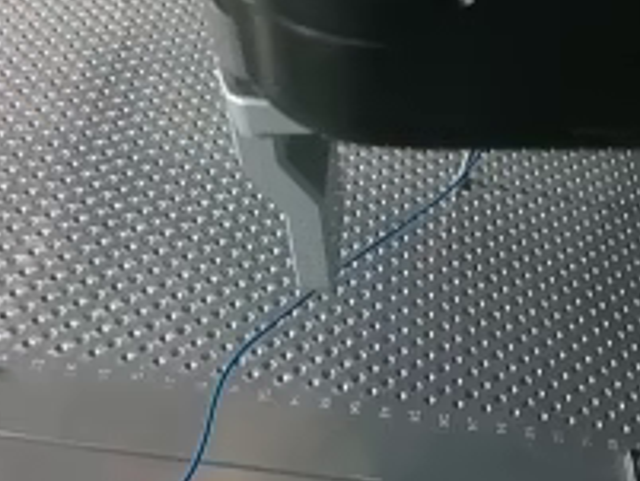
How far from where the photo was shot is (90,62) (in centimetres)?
87.5

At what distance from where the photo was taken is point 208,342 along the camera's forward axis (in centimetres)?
65.9

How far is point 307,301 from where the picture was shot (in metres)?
0.701

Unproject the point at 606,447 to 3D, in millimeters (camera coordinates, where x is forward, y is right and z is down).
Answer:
(641, 194, 141)

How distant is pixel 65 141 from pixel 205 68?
164 mm

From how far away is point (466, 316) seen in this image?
2.336 ft

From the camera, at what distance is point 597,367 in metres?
0.695

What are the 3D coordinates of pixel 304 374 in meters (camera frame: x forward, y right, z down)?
(0.650, -0.010, 0.089)

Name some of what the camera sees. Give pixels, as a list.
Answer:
- blue cable (272, 323)

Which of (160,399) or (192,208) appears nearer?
(160,399)

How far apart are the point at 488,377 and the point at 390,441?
0.096 metres

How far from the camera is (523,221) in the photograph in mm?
808

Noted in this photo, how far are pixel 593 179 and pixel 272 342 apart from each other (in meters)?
0.371

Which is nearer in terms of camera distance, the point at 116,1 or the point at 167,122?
the point at 167,122

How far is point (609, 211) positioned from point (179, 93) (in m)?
0.392

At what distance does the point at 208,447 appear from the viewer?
1.960ft

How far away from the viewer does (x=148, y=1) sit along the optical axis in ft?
3.161

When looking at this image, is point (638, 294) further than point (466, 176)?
No
